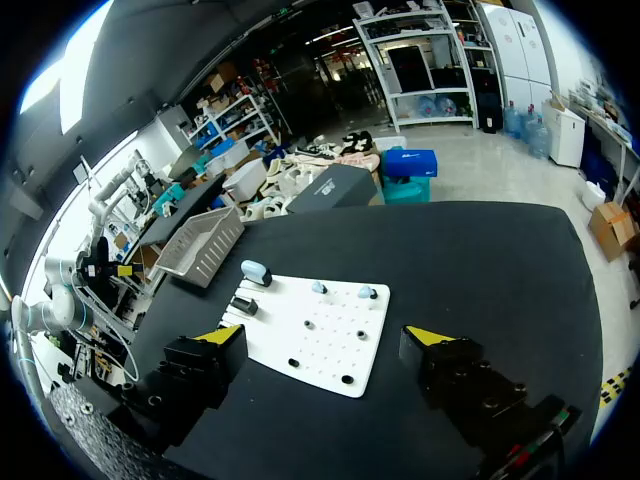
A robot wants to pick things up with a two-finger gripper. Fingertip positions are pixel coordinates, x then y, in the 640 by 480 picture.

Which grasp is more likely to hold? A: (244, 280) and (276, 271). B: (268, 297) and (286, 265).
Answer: A

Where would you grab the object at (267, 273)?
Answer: [[248, 290], [270, 261]]

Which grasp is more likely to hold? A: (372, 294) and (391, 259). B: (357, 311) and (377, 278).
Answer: B

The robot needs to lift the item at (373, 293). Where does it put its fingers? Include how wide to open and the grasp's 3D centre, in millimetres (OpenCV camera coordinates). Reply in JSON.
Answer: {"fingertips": [[366, 305], [370, 283]], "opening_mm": 36, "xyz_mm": [62, 60, 286]}

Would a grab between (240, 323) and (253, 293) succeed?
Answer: Yes

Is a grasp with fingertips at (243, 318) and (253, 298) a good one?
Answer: Yes

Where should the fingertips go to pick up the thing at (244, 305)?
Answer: [[234, 322], [260, 295]]

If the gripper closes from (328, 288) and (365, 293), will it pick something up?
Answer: No

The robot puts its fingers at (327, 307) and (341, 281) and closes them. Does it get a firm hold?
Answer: No

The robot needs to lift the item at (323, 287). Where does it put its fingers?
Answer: [[316, 299], [325, 280]]

